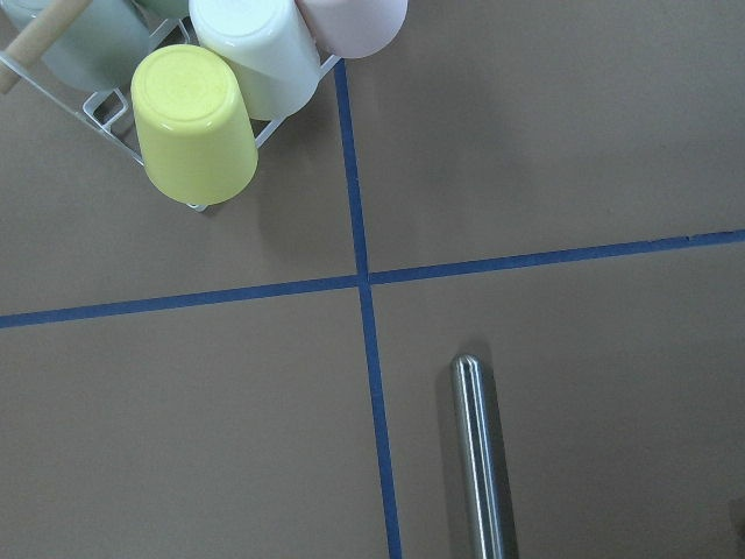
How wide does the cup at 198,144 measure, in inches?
2.4
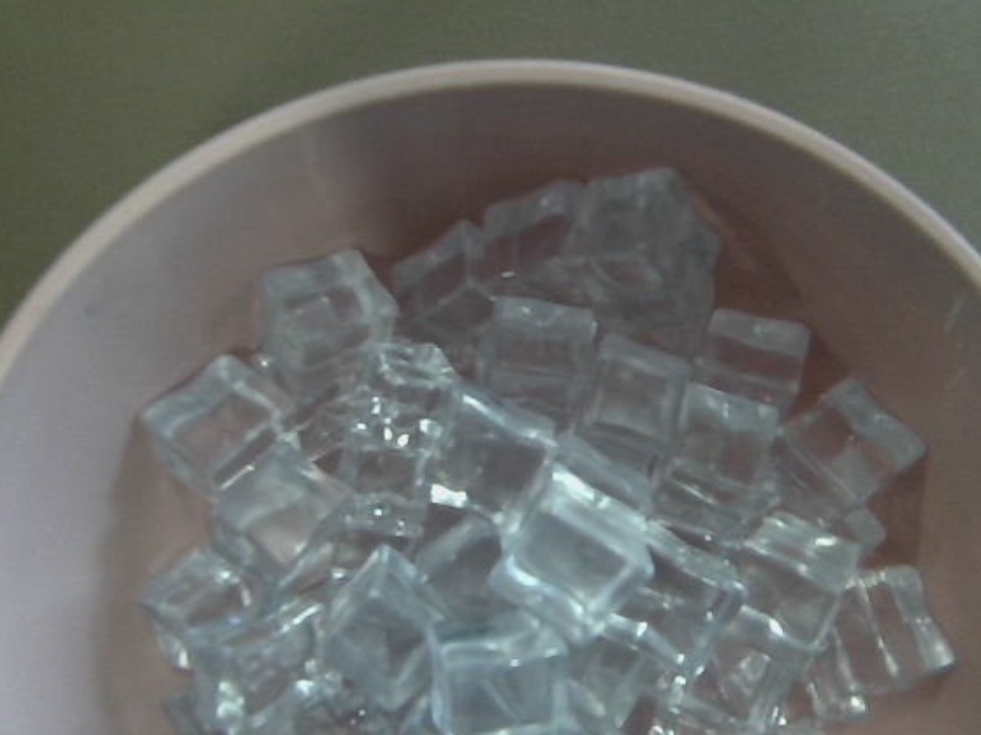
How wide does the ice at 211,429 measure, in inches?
1.1
